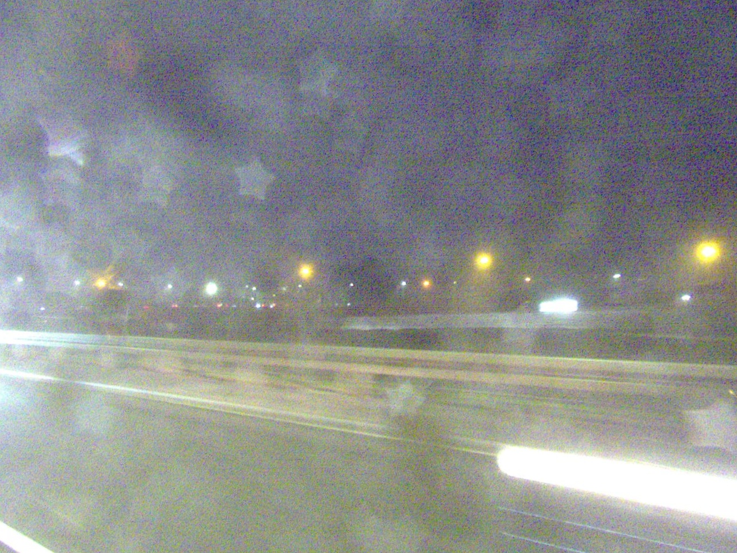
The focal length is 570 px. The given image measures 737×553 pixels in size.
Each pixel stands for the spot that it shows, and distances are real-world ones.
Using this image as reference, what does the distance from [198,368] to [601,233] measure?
875 centimetres

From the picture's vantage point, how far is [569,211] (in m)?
12.3

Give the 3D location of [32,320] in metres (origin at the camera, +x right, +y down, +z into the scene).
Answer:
(-15.16, 1.93, 24.86)

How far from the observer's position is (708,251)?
39.7 ft

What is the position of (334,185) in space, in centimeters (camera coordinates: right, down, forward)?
(-13, -34, 223)

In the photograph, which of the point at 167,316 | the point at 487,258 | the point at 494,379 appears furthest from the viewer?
the point at 167,316

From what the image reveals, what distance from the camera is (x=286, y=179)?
243 cm

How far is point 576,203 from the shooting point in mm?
12059

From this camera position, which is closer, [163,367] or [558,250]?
[163,367]

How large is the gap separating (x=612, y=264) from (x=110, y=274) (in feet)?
76.6

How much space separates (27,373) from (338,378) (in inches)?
255

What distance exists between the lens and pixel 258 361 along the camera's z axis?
8.02 m

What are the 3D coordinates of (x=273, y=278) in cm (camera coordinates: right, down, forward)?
(-375, 8, 2231)

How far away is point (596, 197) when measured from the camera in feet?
38.2

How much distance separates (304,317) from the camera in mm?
14650

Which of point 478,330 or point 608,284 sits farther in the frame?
point 608,284

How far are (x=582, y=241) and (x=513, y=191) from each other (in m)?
2.27

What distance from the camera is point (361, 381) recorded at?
9614 millimetres

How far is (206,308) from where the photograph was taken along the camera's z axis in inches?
618

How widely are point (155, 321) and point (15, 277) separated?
2601cm

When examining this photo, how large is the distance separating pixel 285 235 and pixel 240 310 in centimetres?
667

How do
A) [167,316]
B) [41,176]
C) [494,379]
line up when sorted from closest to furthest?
[41,176], [494,379], [167,316]

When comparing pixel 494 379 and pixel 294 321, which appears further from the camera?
pixel 294 321
